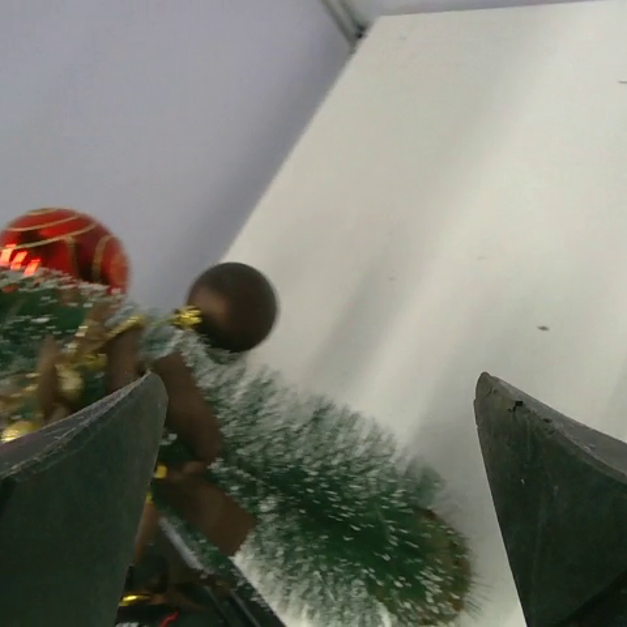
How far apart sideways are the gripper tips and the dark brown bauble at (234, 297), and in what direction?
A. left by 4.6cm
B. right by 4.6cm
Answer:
A
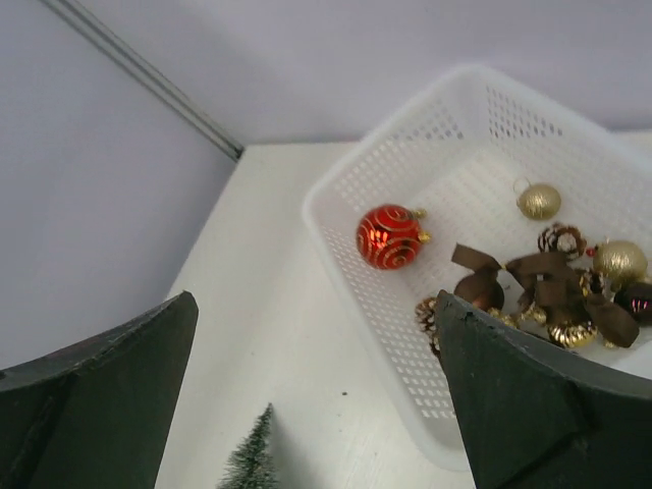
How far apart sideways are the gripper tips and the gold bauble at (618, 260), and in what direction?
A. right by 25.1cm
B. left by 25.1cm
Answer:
A
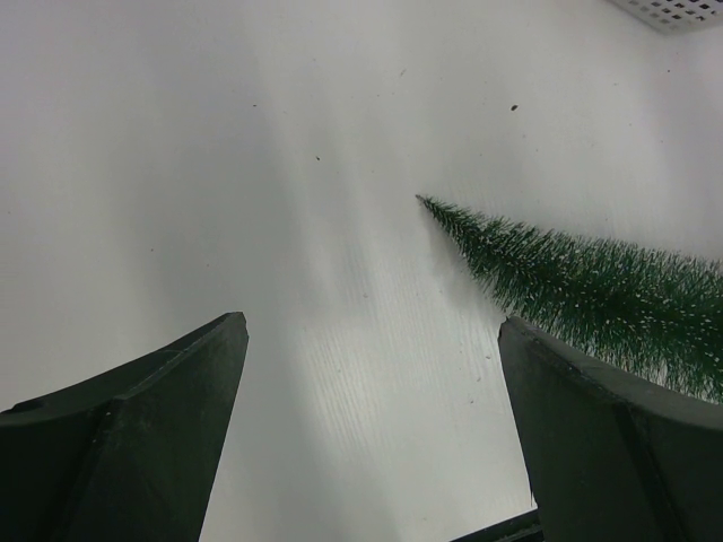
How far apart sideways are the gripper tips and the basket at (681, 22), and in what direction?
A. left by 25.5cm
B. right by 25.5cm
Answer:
B
